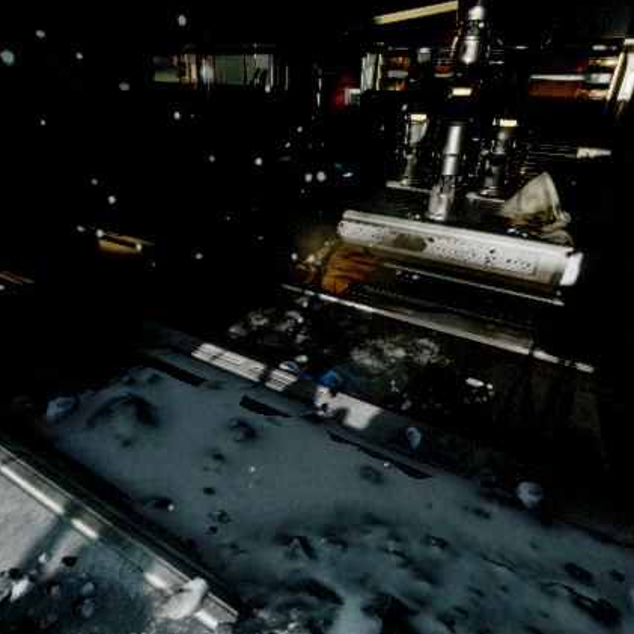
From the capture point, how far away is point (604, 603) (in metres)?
1.94

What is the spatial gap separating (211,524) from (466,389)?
7.39ft

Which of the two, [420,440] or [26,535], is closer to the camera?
[26,535]

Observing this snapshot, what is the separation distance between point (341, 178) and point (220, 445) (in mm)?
6976

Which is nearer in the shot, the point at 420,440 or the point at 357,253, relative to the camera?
the point at 420,440

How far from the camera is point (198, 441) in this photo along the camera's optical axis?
2888 millimetres

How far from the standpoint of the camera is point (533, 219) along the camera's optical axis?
6413 mm

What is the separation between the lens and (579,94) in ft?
22.1

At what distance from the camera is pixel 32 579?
1.57m

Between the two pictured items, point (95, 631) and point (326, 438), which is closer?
point (95, 631)

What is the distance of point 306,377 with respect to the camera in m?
3.75

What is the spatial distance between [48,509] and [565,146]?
7.39m

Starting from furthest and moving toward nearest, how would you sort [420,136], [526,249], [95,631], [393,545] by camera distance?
[420,136], [526,249], [393,545], [95,631]

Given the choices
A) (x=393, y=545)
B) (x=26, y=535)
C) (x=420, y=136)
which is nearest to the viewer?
(x=26, y=535)

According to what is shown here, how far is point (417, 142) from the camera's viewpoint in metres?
6.43

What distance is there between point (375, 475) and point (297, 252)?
397cm

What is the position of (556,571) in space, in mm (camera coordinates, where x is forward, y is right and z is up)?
(2183, 1088, -1169)

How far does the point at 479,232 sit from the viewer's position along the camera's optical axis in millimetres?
6079

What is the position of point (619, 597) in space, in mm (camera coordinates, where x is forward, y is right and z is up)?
(2102, 1320, -1234)

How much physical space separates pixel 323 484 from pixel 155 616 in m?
1.27

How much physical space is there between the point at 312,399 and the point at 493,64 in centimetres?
485

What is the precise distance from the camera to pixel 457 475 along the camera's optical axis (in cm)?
283

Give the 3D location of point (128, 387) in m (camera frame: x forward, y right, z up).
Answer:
(3.34, -1.35, -0.52)
